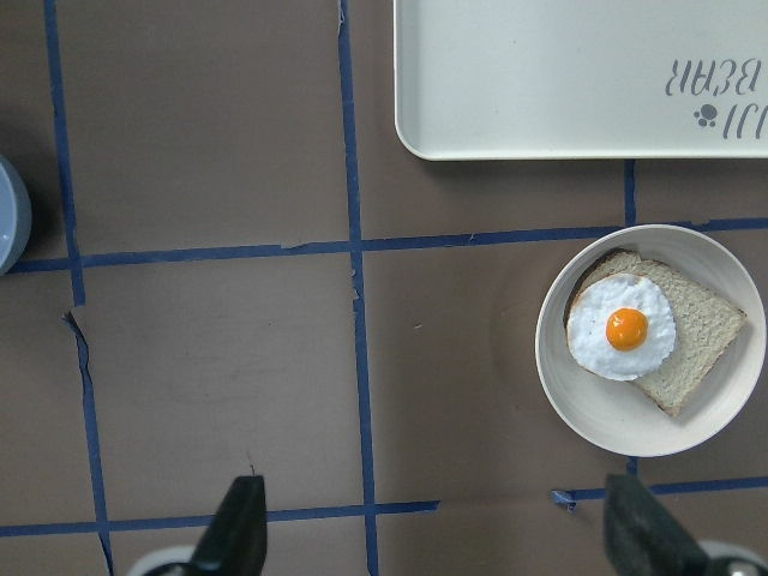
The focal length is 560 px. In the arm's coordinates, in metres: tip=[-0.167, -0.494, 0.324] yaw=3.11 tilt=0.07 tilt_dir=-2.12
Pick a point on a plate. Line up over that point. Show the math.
Plate: pixel (600, 420)
Where the gripper would land: (391, 337)
Error right in the image ≈ 0.183 m
Error up in the image ≈ -0.076 m
Image right, in the arm's axes = (cos(yaw), sin(yaw)) = (cos(3.11), sin(3.11)) = (-1.000, 0.032)
Image up, in the arm's axes = (-sin(yaw), cos(yaw)) = (-0.032, -1.000)
Move = error right × image right + error up × image up = 0.183 × (-1.000, 0.032) + (-0.076) × (-0.032, -1.000) = (-0.181, 0.082) m
Target = tip + move = (-0.167, -0.494) + (-0.181, 0.082) = (-0.348, -0.412) m
Distance to move = √((-0.181)² + 0.082²) = 0.199 m
Lined up before the move (within 0.02 m)? 0.199 ≥ 0.02, so no
